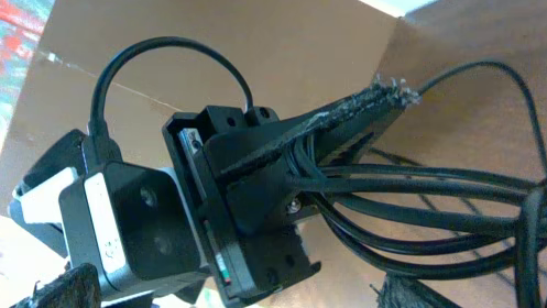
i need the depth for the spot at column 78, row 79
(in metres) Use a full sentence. Seen from the camera, the spot at column 78, row 79 lies at a depth of 0.794 m.
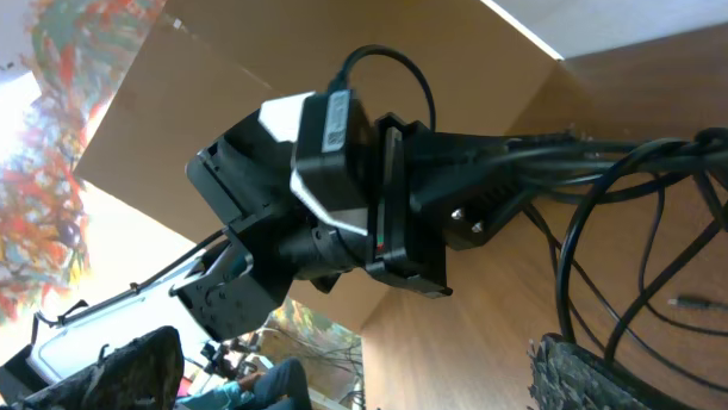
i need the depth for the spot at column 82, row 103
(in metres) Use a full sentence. Seen from the camera, the spot at column 82, row 103 lies at a depth of 2.230 m.
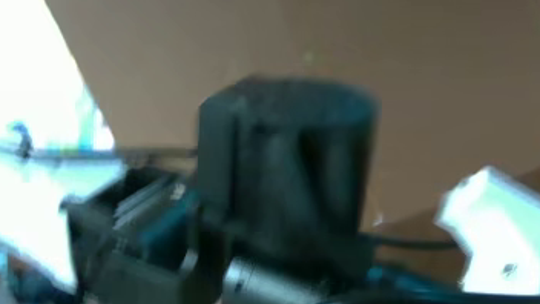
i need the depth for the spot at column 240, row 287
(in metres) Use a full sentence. Seen from the camera, the spot at column 240, row 287 lies at a depth of 0.222 m.
